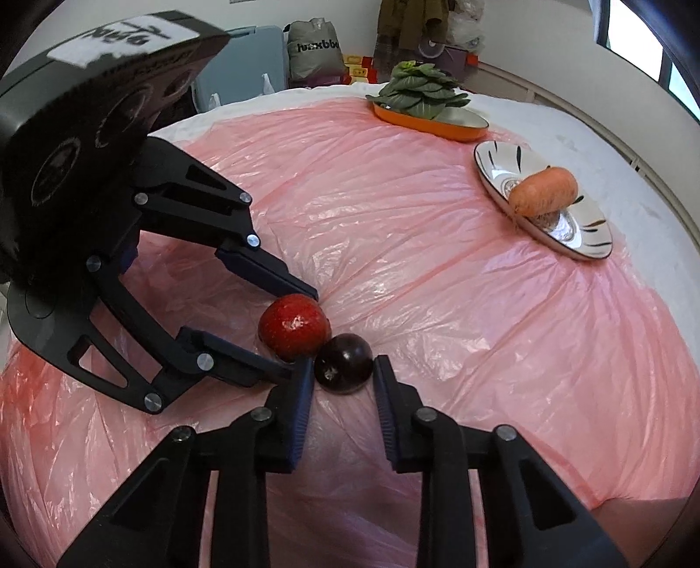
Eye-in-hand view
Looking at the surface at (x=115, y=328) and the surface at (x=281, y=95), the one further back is the surface at (x=281, y=95).
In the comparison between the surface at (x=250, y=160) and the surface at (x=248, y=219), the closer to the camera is the surface at (x=248, y=219).
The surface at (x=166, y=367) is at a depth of 8.4 centimetres.
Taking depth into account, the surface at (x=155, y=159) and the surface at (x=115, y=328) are 10.4 centimetres apart.
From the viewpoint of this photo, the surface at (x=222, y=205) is 12.9 centimetres away.
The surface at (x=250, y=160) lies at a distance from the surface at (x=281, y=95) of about 27.6 centimetres.
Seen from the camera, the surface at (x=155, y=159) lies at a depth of 10.1 centimetres.
